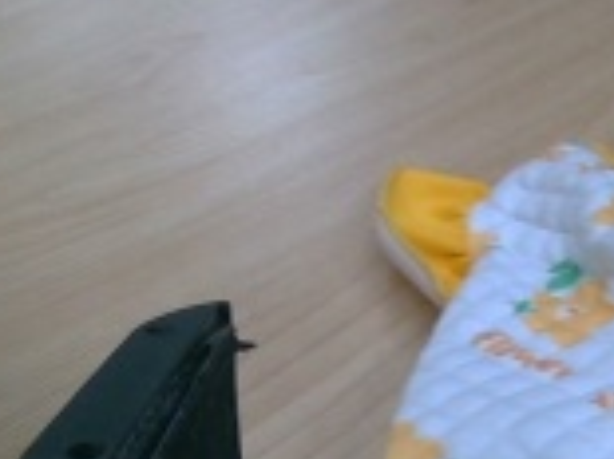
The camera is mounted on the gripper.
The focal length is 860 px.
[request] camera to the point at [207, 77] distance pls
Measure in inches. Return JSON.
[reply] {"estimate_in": 14.2}
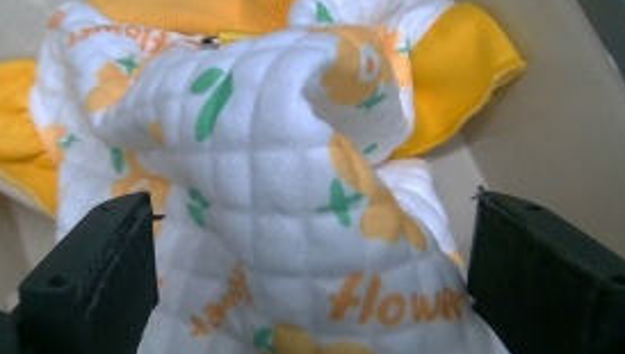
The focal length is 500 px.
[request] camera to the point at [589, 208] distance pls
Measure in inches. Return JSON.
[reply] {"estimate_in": 6.1}
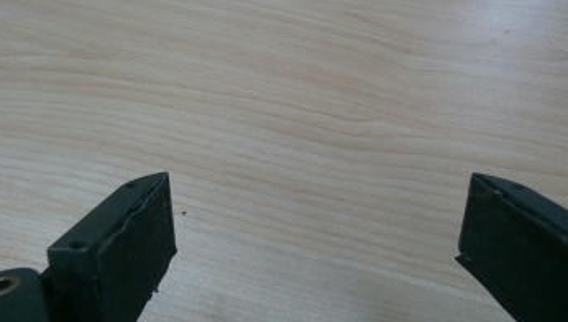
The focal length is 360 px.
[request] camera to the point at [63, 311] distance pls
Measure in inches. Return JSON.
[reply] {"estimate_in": 2.5}
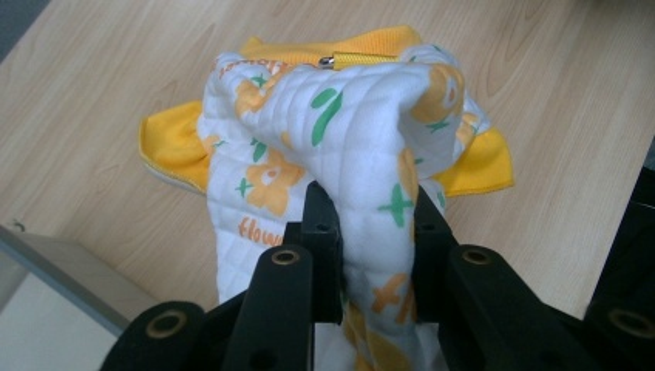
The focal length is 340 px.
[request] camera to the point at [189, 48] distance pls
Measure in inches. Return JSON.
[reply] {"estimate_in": 13.3}
